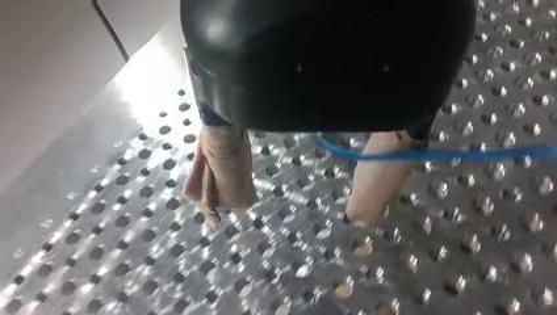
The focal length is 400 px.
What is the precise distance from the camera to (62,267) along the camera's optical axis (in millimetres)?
202

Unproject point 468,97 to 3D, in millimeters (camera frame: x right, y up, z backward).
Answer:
(99, 39, -215)

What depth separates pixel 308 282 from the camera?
17.4 centimetres

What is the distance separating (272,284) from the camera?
0.177 m

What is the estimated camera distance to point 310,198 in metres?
0.198

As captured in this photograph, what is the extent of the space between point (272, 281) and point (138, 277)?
6.6cm

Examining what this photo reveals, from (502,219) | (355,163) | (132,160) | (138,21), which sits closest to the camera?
(502,219)

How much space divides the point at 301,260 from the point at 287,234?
0.60 inches

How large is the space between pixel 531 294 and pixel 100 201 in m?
0.211

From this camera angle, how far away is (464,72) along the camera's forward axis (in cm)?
22.6

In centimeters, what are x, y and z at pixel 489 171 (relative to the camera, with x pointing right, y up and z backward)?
(9.7, -0.1, -18.8)

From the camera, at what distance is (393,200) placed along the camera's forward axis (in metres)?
0.189

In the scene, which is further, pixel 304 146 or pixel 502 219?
pixel 304 146

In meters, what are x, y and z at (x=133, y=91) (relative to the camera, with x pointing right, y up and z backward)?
(-0.102, 0.054, -0.274)

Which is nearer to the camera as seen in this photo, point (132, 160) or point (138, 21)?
point (132, 160)

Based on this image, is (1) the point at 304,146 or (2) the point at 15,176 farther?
(2) the point at 15,176

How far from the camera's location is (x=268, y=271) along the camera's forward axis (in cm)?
18.1

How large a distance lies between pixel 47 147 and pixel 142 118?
2.49 inches

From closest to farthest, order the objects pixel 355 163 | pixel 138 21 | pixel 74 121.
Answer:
pixel 355 163 < pixel 74 121 < pixel 138 21

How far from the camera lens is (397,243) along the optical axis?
0.176 meters

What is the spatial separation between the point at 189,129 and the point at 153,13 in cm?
15.1

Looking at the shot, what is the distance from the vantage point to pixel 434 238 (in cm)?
17.5

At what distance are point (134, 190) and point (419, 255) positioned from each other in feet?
0.499
